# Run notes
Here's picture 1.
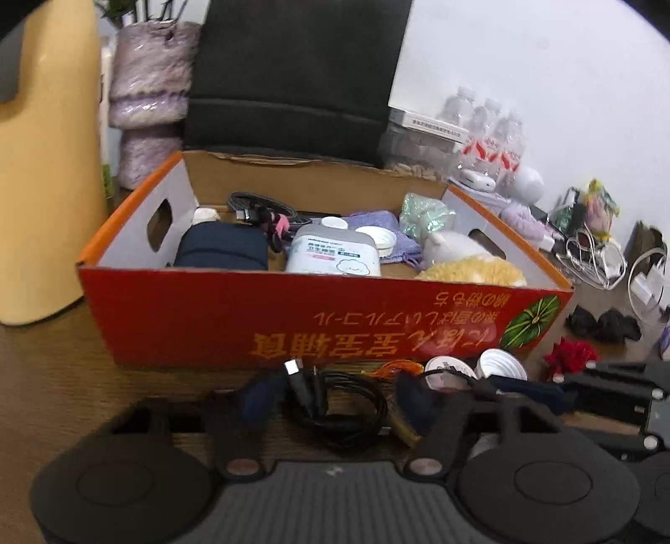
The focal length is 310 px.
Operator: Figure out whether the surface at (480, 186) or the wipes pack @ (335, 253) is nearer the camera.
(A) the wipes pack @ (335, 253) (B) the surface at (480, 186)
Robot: A
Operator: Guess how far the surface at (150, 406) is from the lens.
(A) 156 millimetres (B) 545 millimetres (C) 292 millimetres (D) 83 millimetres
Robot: D
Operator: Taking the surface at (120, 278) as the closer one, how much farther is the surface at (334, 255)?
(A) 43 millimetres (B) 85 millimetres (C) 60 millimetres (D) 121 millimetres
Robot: B
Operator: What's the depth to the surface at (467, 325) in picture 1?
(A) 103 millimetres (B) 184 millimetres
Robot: B
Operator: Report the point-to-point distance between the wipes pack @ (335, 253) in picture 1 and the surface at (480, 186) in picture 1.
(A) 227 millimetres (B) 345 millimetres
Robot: B
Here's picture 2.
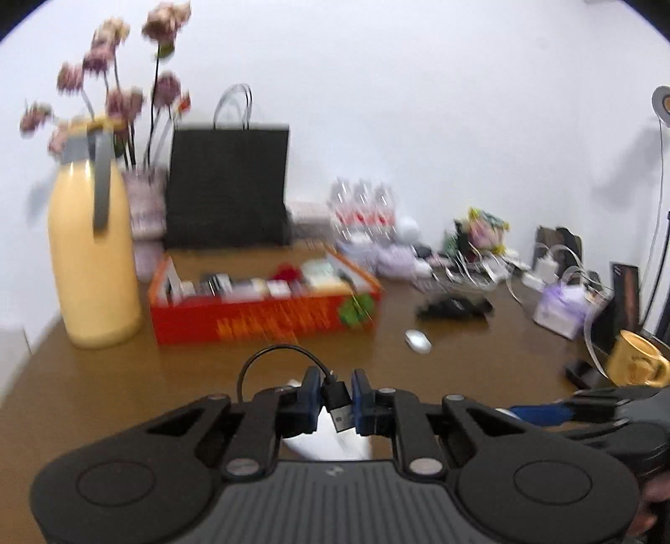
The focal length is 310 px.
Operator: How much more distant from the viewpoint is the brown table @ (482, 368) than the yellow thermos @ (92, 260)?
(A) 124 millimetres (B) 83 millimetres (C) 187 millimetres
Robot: B
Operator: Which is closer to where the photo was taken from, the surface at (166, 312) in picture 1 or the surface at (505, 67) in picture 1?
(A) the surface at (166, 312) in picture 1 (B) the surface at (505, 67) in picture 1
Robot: A
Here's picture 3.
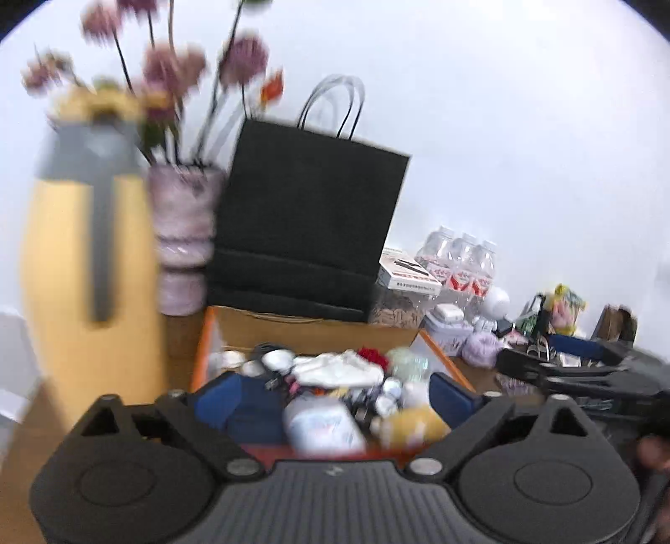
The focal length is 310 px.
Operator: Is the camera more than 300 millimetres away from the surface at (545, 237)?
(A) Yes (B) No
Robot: A
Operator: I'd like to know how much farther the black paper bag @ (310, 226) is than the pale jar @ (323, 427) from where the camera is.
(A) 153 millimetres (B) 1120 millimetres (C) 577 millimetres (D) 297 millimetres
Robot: A
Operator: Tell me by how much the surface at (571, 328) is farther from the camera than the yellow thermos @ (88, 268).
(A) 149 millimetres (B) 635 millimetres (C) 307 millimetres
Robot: B
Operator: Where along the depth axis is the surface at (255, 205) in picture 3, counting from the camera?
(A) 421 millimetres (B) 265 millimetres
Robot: A
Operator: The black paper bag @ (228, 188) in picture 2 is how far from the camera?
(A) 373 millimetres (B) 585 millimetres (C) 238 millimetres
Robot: B
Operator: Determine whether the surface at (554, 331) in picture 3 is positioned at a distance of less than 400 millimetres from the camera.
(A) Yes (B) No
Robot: B
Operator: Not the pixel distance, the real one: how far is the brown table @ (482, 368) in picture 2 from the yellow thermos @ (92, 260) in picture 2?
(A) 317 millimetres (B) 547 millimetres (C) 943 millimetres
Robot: B
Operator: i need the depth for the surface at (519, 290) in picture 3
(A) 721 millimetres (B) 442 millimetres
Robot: A
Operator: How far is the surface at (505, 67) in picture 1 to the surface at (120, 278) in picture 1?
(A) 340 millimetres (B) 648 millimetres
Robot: B
